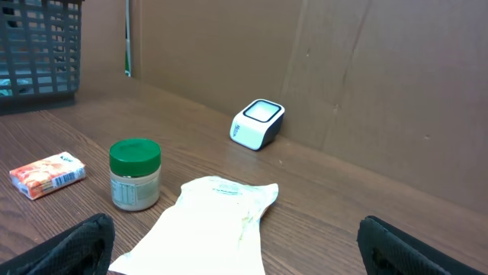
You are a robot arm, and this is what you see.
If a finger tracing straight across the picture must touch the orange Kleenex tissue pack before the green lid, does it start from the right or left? Left
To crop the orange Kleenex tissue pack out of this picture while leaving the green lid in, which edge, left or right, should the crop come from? Left
